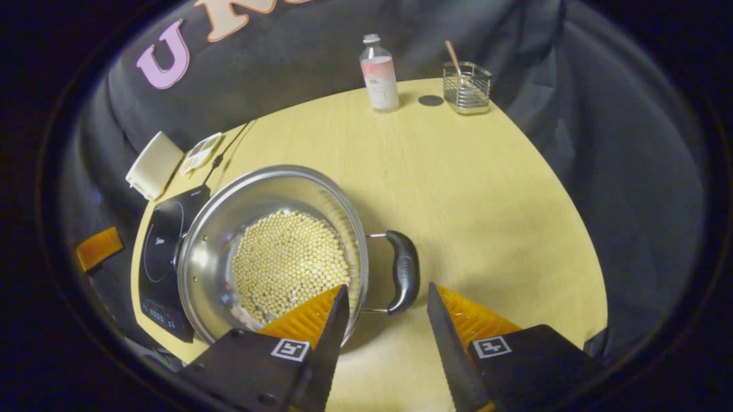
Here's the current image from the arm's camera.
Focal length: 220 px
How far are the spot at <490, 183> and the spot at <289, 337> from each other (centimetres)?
About 30.2 cm.
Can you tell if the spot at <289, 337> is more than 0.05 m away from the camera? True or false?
True.
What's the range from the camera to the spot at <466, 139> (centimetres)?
About 32.3 cm.
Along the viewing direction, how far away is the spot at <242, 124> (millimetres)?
About 563 mm.
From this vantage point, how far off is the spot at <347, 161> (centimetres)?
About 35.0 cm.
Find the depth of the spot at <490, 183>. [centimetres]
About 26.4 cm.
